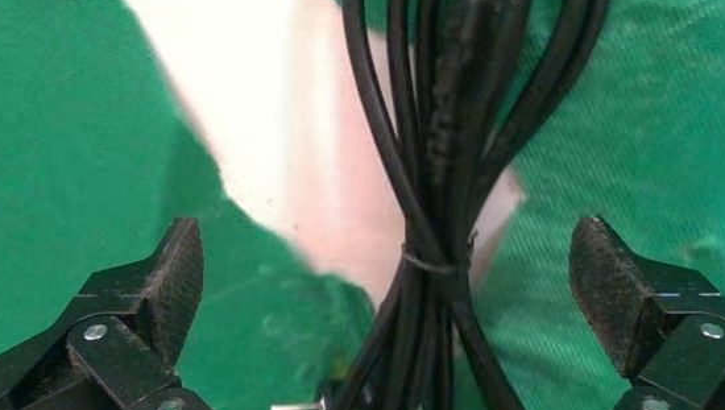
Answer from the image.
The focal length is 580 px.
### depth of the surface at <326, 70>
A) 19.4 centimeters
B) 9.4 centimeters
A)

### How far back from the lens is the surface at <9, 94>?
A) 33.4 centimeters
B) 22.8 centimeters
B)

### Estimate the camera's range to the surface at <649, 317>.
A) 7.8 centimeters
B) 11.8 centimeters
B)

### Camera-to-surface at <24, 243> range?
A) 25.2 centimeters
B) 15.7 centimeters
A)

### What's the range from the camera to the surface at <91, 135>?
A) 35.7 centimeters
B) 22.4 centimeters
B)

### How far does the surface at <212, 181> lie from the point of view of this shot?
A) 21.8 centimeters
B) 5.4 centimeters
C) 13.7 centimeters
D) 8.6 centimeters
A)

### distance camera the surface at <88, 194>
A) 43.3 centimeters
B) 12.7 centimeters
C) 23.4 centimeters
C)

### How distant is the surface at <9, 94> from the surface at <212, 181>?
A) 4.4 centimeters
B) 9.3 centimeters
B)

